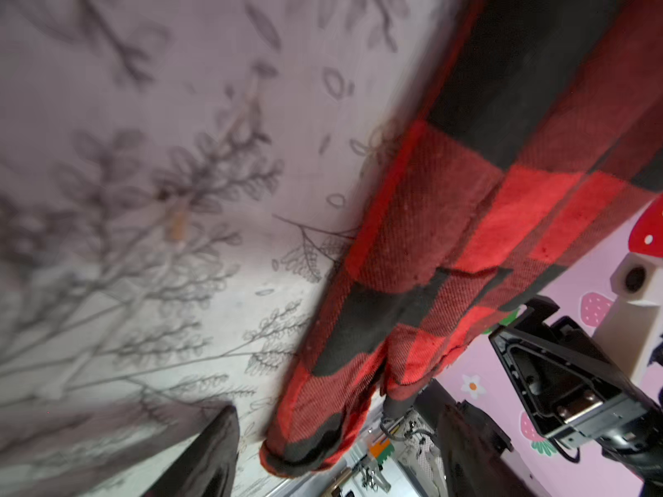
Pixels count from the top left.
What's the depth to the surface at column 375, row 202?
Around 3.0 in.
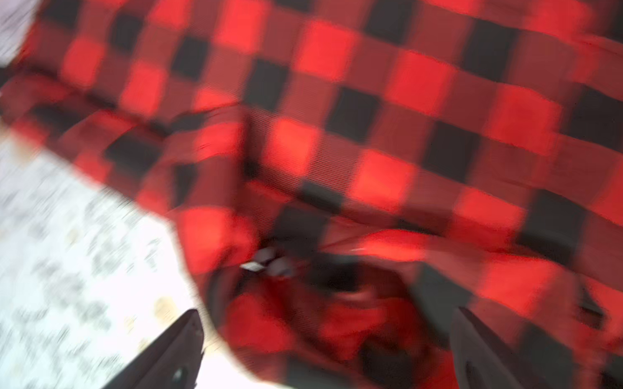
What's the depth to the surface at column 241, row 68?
Around 9.5 in.
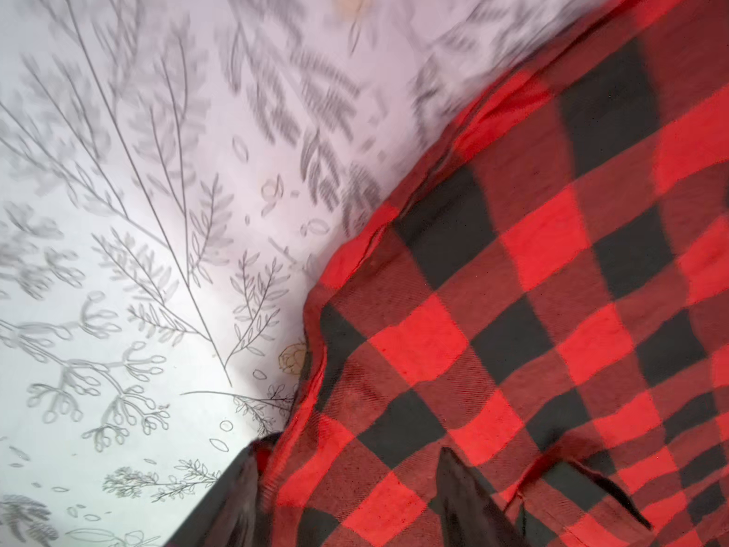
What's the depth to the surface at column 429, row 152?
Around 5.2 in.
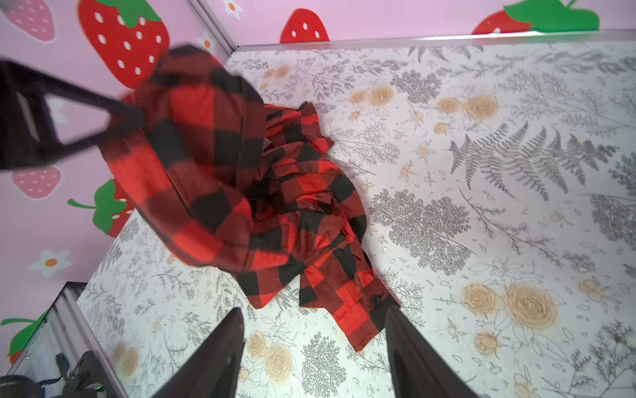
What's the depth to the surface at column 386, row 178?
Around 13.1 in.
